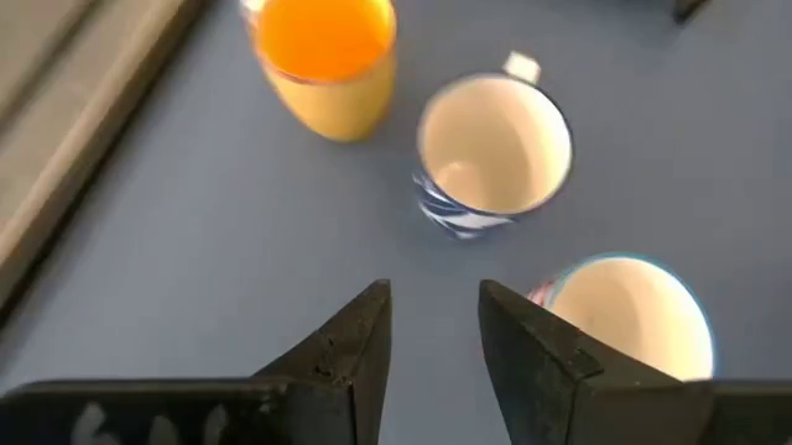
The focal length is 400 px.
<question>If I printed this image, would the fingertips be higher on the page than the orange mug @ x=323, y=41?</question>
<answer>no</answer>
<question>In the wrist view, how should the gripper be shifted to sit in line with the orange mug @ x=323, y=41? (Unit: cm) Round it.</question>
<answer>6 centimeters left and 8 centimeters up</answer>
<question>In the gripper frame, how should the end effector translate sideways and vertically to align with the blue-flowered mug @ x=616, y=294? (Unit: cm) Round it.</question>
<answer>12 centimeters right and 6 centimeters down</answer>
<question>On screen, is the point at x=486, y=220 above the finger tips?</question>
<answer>yes</answer>
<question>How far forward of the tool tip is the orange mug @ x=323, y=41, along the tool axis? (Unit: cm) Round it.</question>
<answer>20 centimeters</answer>
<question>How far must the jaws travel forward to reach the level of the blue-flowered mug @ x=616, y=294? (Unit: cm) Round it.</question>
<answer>11 centimeters</answer>
